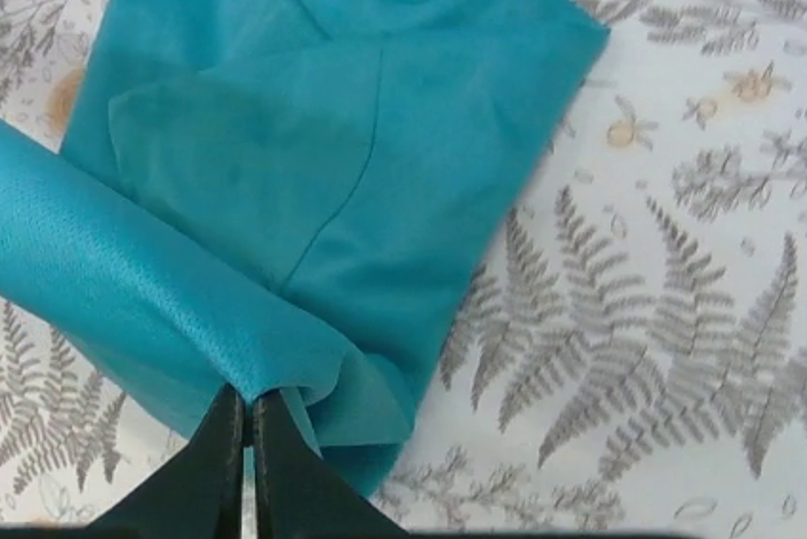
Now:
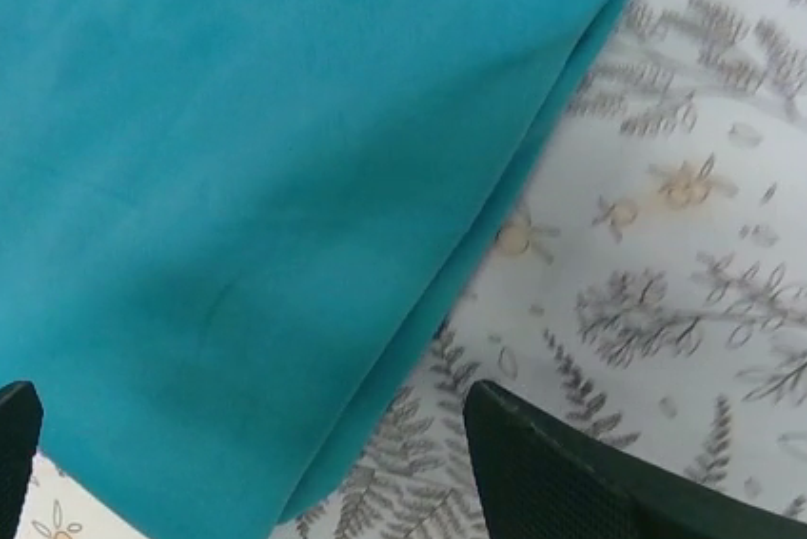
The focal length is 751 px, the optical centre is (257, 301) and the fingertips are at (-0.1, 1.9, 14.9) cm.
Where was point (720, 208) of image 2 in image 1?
[779, 99]
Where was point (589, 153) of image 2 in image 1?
[678, 69]
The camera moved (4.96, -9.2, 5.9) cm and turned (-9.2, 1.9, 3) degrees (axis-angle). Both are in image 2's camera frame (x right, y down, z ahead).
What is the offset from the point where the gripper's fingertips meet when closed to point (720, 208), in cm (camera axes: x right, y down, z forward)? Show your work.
Match in image 1: (779, 99)
Lens distortion: small
Corrected for the turn = (779, 99) rotated by (9.2, -1.9, -3) degrees = (758, -59)
Disparity in y = -59 − 208 = -267 px
Pixels from centre = -59 − 301 = -360 px
Depth = (focal length × move down − pixels from centre × move ahead) ÷ disparity = (751 × (-9.2) − (-360) × 5.9) ÷ (-267) = (-6909.2 − (-2124)) ÷ (-267) = -4785.2 ÷ (-267) = 17.9 cm
Right of the camera ≈ 11.2 cm
Down from the camera ≈ -2.3 cm
From the fingertips = (right, down, depth) − fingertips = (11.2, -2.3, 17.9) − (-0.1, 1.9, 14.9) = (11.3, -4.2, 3.0) cm
Between the fingers? no
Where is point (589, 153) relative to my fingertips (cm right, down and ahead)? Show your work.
Match in image 1: (678, 69)
Lens distortion: small
Corrected for the turn = (678, 69) rotated by (9.2, -1.9, -3) degrees = (657, -88)
Disparity in y = -88 − 153 = -241 px
Pixels from centre = -88 − 301 = -389 px
Depth = (focal length × move down − pixels from centre × move ahead) ÷ disparity = (751 × (-9.2) − (-389) × 5.9) ÷ (-241) = (-6909.2 − (-2295.1)) ÷ (-241) = -4614.1 ÷ (-241) = 19.1 cm
Right of the camera = (x − centre x) × depth ÷ focal length = (589 − 257) × 19.1 ÷ 751 = 8.4 cm
Down from the camera = (y − centre y) × depth ÷ focal length = (153 − 301) × 19.1 ÷ 751 = -3.8 cm
From the fingertips = (right, down, depth) − fingertips = (8.4, -3.8, 19.1) − (-0.1, 1.9, 14.9) = (8.5, -5.7, 4.2) cm
Between the fingers? no
